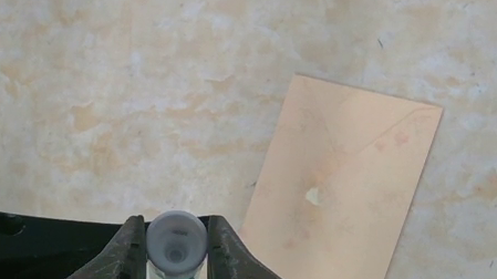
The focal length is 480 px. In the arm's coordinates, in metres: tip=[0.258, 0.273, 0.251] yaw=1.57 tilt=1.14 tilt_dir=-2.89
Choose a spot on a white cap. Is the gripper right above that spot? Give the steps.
White cap: pixel (176, 234)
Spot straight below the gripper: (179, 225)
Offset right in the picture ≈ 0.001 m
Offset up in the picture ≈ -0.003 m
Picture right, in the arm's axes = (cos(yaw), sin(yaw)) = (cos(1.57), sin(1.57)) = (0.001, 1.000)
Picture up, in the arm's axes = (-sin(yaw), cos(yaw)) = (-1.000, 0.001)
Move = offset right × picture right + offset up × picture up = 0.001 × (0.001, 1.000) + (-0.003) × (-1.000, 0.001) = (0.003, 0.001) m
New position = tip + move = (0.258, 0.273) + (0.003, 0.001) = (0.261, 0.274) m
Length of the move = √(0.003² + 0.001²) = 0.003 m
Lined up (within 0.02 m)? 0.003 < 0.02, so yes
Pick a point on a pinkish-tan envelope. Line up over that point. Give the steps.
Pinkish-tan envelope: pixel (352, 138)
Spot straight below the gripper: (179, 225)
Offset right in the picture ≈ 0.020 m
Offset up in the picture ≈ 0.078 m
Picture right, in the arm's axes = (cos(yaw), sin(yaw)) = (cos(1.57), sin(1.57)) = (0.001, 1.000)
Picture up, in the arm's axes = (-sin(yaw), cos(yaw)) = (-1.000, 0.001)
Move = offset right × picture right + offset up × picture up = 0.020 × (0.001, 1.000) + 0.078 × (-1.000, 0.001) = (-0.078, 0.020) m
New position = tip + move = (0.258, 0.273) + (-0.078, 0.020) = (0.180, 0.293) m
Length of the move = √((-0.078)² + 0.020²) = 0.081 m
Lined up to begin with (within 0.02 m)? 0.081 ≥ 0.02, so no
